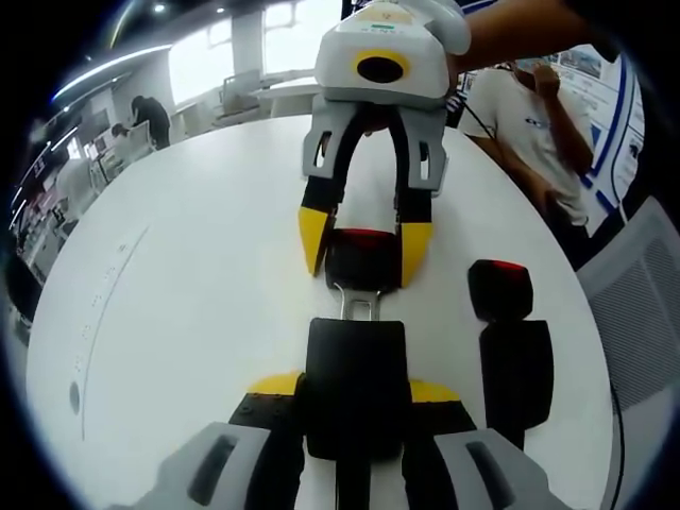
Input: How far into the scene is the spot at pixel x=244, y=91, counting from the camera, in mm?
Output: The camera is 1578 millimetres from the spot at pixel x=244, y=91.
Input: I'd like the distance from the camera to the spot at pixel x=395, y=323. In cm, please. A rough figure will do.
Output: Around 11 centimetres.
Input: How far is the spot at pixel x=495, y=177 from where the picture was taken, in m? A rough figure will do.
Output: The spot at pixel x=495, y=177 sits about 0.31 metres away.
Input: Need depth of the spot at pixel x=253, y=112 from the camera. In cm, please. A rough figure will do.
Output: 164 centimetres or so.
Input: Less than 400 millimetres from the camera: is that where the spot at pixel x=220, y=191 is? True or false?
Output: True.
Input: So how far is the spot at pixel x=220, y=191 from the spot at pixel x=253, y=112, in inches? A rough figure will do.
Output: Approximately 85 inches.
